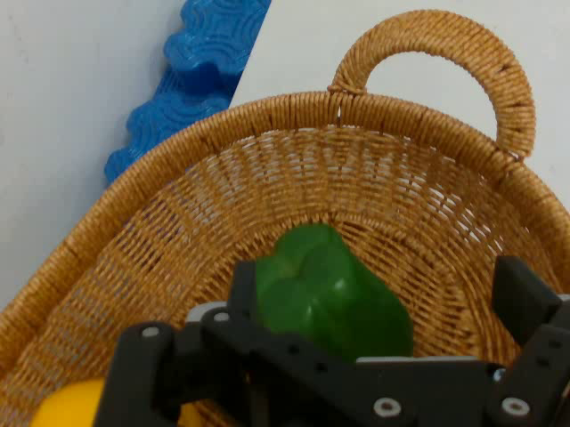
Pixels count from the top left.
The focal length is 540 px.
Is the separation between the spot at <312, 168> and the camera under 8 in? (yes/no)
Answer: No.
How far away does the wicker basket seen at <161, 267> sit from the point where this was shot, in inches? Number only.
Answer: 12.6
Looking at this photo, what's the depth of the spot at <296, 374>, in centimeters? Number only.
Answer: 10.8
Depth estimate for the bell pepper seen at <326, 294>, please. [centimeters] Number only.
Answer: 21.9
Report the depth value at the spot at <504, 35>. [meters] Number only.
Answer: 0.394
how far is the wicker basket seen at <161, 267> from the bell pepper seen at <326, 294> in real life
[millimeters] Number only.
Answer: 136
